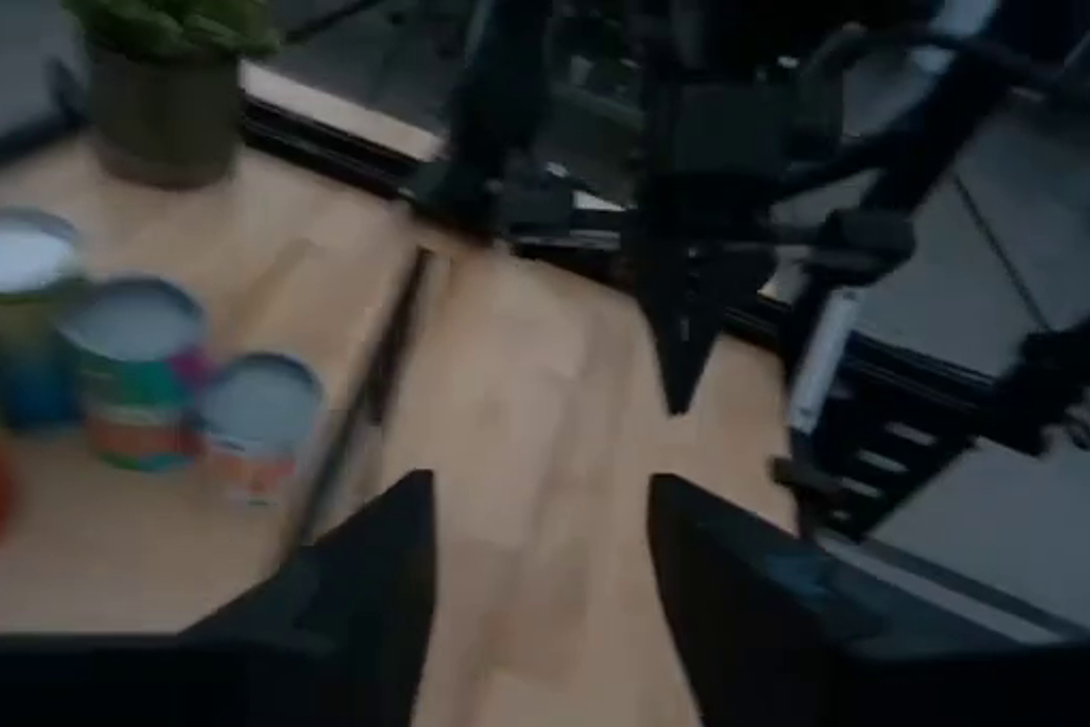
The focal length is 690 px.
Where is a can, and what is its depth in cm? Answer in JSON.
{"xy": [135, 322], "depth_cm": 33.0}
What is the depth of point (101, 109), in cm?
59.1
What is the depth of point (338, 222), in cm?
66.4
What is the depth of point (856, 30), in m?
0.267
